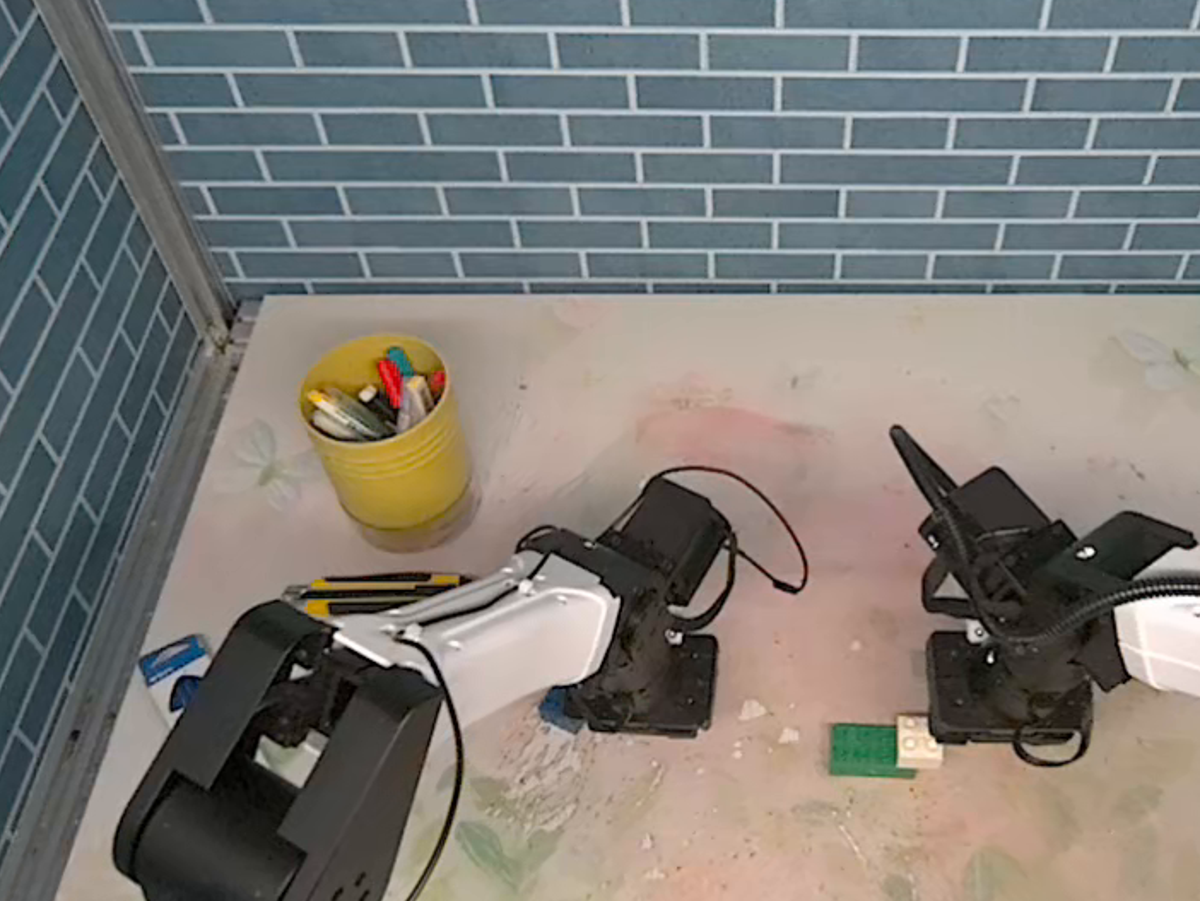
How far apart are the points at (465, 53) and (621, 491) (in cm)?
39.0
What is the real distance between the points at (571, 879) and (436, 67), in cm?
66.0
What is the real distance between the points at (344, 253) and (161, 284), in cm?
16.7
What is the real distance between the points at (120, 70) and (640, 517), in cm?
63.4
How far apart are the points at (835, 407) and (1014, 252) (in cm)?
23.8
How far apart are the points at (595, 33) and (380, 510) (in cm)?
42.9
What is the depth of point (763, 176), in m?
1.15
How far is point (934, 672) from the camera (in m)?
0.80
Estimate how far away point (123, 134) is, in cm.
107.5
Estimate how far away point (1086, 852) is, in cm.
90.2
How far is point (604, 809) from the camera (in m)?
0.92
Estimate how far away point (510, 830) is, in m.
0.90
